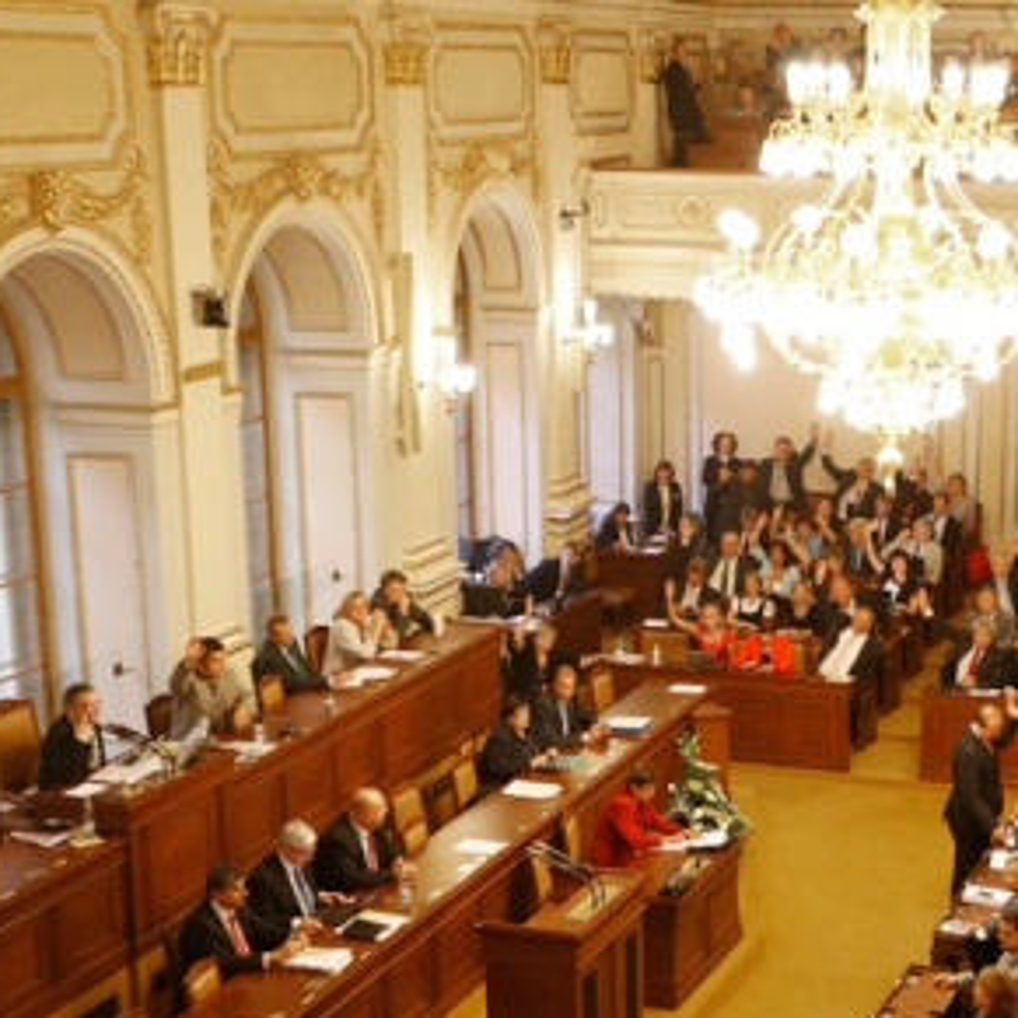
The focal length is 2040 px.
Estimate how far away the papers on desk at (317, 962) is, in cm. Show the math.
Endpoints: (283, 960), (352, 962)
Physical size ≈ 33.3 cm
Apparent size = sqrt((352 - 283)^2 + (962 - 960)^2) = 69 px
Distance from the camera = focal length * physical size / apparent size = 2040 * 33.3 / 69 = 984.5 cm
